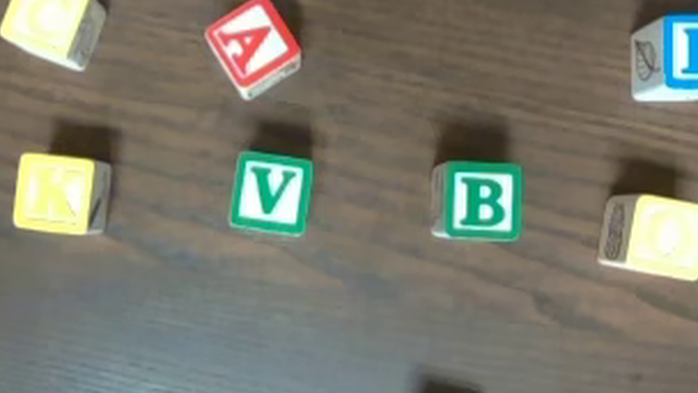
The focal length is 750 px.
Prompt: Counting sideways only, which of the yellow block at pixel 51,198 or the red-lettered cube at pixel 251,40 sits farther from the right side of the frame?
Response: The yellow block.

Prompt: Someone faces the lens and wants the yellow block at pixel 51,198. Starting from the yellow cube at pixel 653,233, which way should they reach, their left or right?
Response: Right.

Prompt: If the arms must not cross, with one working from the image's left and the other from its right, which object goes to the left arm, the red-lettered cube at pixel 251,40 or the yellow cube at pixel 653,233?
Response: The red-lettered cube.

